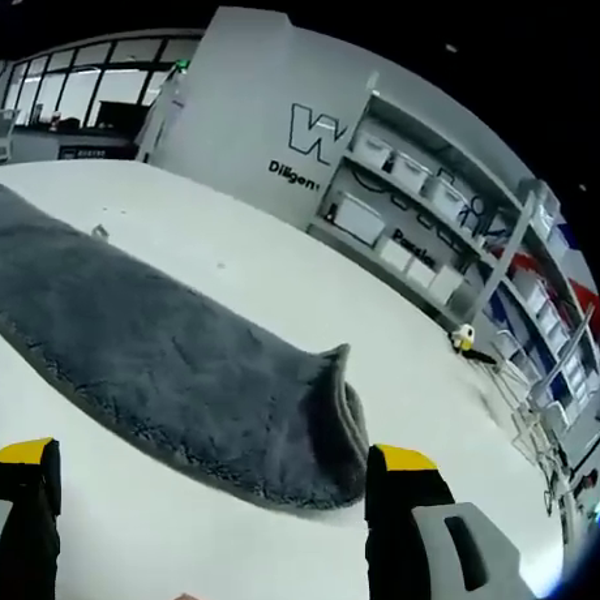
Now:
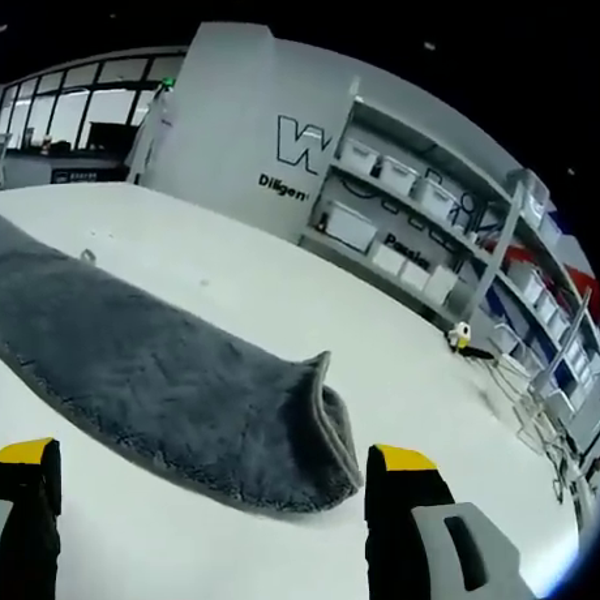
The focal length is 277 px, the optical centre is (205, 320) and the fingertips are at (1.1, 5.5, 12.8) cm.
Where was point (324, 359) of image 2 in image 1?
[343, 351]
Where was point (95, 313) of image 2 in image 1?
[110, 293]
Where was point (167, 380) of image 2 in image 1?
[187, 367]
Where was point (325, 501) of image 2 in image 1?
[345, 499]
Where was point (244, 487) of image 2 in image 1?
[267, 483]
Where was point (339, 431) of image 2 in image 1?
[358, 427]
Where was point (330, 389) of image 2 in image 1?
[347, 383]
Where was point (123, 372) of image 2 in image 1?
[140, 357]
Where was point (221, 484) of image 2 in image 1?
[245, 481]
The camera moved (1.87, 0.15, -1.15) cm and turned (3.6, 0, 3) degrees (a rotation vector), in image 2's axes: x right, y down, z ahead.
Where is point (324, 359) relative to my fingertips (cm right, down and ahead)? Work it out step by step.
Same point in image 1: (343, 351)
Lens distortion: too large to triangulate
Estimated depth ≈ 24.2 cm
Right of the camera ≈ 11.1 cm
Down from the camera ≈ 3.7 cm
Offset = (right, down, depth) - fingertips = (11.1, 3.7, 24.2) - (1.1, 5.5, 12.8) = (10.0, -1.8, 11.4) cm
Between the fingers? no
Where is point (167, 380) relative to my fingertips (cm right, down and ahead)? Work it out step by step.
Same point in image 1: (187, 367)
Lens distortion: small
Corrected for the turn = (187, 367) rotated by (-3.6, 0, -3) degrees = (190, 386)
Shift in x = 190 - 167 = 23 px
Pixels from centre = 190 - 205 = -15 px
Depth = (focal length · move right - pixels from centre · move ahead) / shift = (277 · 1.87 - (-15) · (-1.15)) / 23 = (517.99 - 17.25) / 23 = 500.74 / 23 = 21.8 cm
Right of the camera = (x - centre x) · depth / focal length = (167 - 205) · 21.8 / 277 = -3.0 cm
Down from the camera = (y - centre y) · depth / focal length = (380 - 320) · 21.8 / 277 = 4.7 cm
Offset = (right, down, depth) - fingertips = (-3.0, 4.7, 21.8) - (1.1, 5.5, 12.8) = (-4.1, -0.8, 9.0) cm
Between the fingers? no
